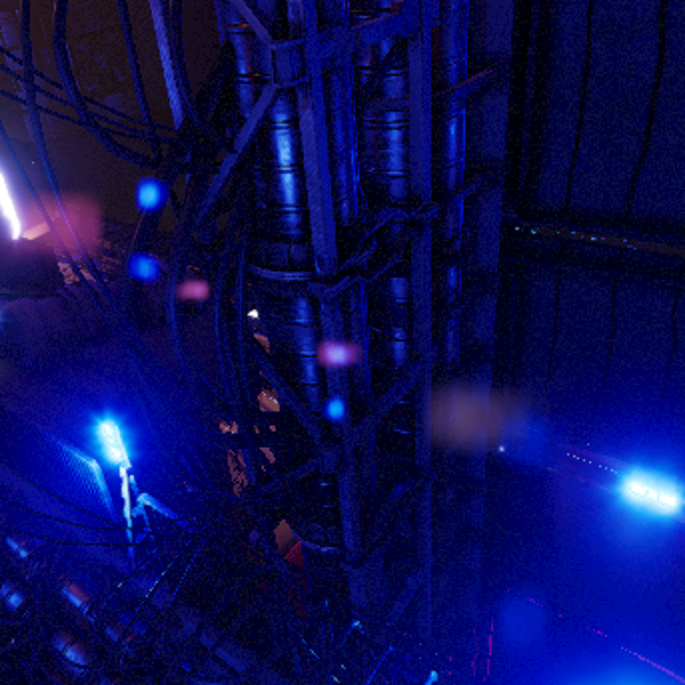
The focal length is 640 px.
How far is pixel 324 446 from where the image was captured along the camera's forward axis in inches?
336

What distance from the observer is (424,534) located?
12403 mm

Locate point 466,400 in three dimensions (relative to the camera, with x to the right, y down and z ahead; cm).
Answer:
(236, 113, 1336)

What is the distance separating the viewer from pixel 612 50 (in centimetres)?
916

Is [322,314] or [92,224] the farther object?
[92,224]

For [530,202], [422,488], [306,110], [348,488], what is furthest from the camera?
[422,488]

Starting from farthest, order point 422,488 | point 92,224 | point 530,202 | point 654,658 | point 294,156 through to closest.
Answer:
point 92,224
point 654,658
point 422,488
point 530,202
point 294,156

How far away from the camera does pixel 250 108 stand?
679 centimetres

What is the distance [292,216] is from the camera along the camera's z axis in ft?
24.2

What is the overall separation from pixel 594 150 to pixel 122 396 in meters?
17.9

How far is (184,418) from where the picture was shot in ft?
24.4

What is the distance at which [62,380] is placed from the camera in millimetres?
23684

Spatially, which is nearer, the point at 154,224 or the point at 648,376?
the point at 154,224

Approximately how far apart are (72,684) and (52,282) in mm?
30743

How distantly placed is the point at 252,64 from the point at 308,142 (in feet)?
3.42

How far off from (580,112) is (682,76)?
1.29m

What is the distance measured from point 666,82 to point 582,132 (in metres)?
1.20

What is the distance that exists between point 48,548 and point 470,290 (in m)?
10.00

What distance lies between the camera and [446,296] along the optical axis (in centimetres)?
1073

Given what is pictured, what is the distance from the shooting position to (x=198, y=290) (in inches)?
332

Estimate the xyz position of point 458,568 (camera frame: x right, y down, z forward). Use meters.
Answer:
(2.67, 5.46, 16.38)

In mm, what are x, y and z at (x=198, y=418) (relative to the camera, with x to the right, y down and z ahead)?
(-6821, 3468, 29102)
